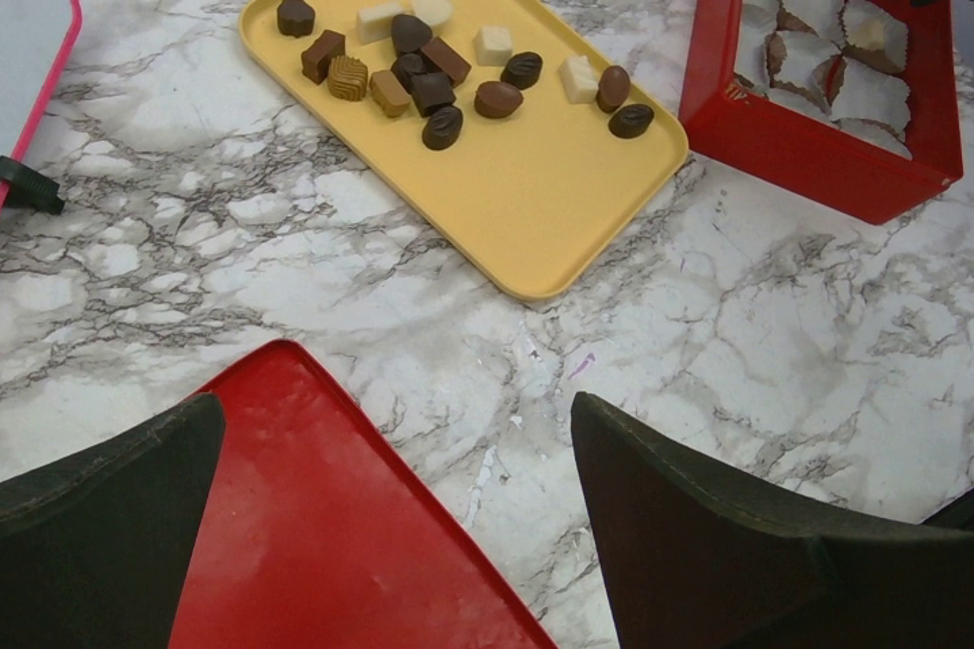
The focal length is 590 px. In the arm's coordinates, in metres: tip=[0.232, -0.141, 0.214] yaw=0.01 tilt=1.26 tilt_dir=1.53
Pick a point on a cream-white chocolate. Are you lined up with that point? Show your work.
Cream-white chocolate: at (491, 41)
Going straight down, the gripper lands at: (342, 496)
Error right in the image ≈ 0.095 m
Error up in the image ≈ 0.339 m
Image right, in the arm's axes = (cos(yaw), sin(yaw)) = (cos(0.01), sin(0.01)) = (1.000, 0.010)
Image up, in the arm's axes = (-sin(yaw), cos(yaw)) = (-0.010, 1.000)
Move = error right × image right + error up × image up = 0.095 × (1.000, 0.010) + 0.339 × (-0.010, 1.000) = (0.092, 0.340) m
New position = tip + move = (0.232, -0.141) + (0.092, 0.340) = (0.324, 0.199) m
Length of the move = √(0.092² + 0.340²) = 0.352 m
Lined up (within 0.02 m)? 0.352 ≥ 0.02, so no
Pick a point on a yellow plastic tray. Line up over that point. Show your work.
Yellow plastic tray: at (530, 192)
Going straight down, the gripper lands at: (342, 496)
Error right in the image ≈ 0.125 m
Error up in the image ≈ 0.217 m
Image right, in the arm's axes = (cos(yaw), sin(yaw)) = (cos(0.01), sin(0.01)) = (1.000, 0.010)
Image up, in the arm's axes = (-sin(yaw), cos(yaw)) = (-0.010, 1.000)
Move = error right × image right + error up × image up = 0.125 × (1.000, 0.010) + 0.217 × (-0.010, 1.000) = (0.123, 0.218) m
New position = tip + move = (0.232, -0.141) + (0.123, 0.218) = (0.355, 0.077) m
Length of the move = √(0.123² + 0.218²) = 0.250 m
Already lined up (within 0.02 m)? 0.250 ≥ 0.02, so no
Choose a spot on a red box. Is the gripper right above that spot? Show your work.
Red box: at (762, 138)
Going straight down, the gripper lands at: (342, 496)
Error right in the image ≈ 0.303 m
Error up in the image ≈ 0.267 m
Image right, in the arm's axes = (cos(yaw), sin(yaw)) = (cos(0.01), sin(0.01)) = (1.000, 0.010)
Image up, in the arm's axes = (-sin(yaw), cos(yaw)) = (-0.010, 1.000)
Move = error right × image right + error up × image up = 0.303 × (1.000, 0.010) + 0.267 × (-0.010, 1.000) = (0.300, 0.270) m
New position = tip + move = (0.232, -0.141) + (0.300, 0.270) = (0.532, 0.129) m
Length of the move = √(0.300² + 0.270²) = 0.404 m
Lined up (within 0.02 m)? 0.404 ≥ 0.02, so no
